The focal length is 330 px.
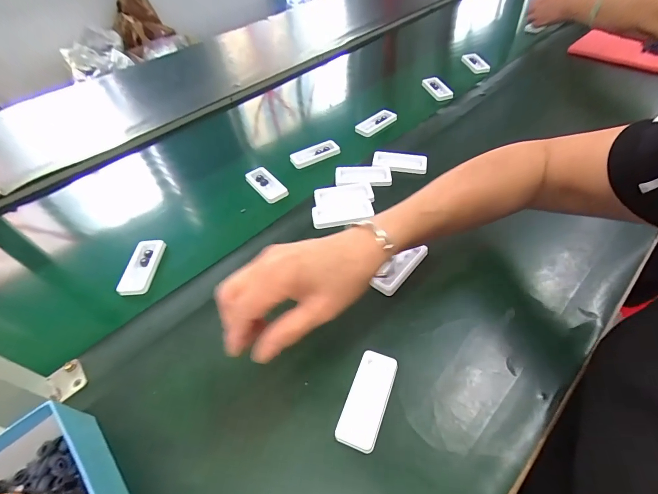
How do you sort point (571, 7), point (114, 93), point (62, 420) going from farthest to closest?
point (114, 93), point (571, 7), point (62, 420)

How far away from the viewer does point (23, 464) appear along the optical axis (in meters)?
0.31

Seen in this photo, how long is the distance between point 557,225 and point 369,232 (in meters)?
0.30

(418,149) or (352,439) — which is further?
(418,149)

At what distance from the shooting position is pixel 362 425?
303 mm

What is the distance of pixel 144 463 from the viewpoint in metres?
0.32

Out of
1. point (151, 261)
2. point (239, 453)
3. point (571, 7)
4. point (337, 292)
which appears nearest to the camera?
point (337, 292)

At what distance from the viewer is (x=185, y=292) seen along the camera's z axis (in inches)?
16.96

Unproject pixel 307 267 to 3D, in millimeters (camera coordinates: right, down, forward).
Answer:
(-15, 15, 233)

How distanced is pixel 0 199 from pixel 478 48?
163.9cm

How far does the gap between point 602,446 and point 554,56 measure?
2.871 feet

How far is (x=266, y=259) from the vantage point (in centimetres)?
24.2

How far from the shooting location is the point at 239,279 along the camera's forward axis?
0.24m

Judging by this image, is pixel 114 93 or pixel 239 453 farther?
pixel 114 93

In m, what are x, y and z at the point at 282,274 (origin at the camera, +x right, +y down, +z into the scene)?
(-0.032, 0.019, 0.231)

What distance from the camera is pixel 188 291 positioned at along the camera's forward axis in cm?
43.0

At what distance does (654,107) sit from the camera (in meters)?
0.80

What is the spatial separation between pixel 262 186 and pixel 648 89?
38.77 inches

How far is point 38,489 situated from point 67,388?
9.0cm

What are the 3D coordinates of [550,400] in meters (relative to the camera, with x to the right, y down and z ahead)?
(0.207, 0.143, 0.297)

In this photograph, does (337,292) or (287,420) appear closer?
(337,292)

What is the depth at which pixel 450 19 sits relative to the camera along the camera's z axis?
3.923ft

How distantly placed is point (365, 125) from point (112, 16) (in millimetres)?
2432
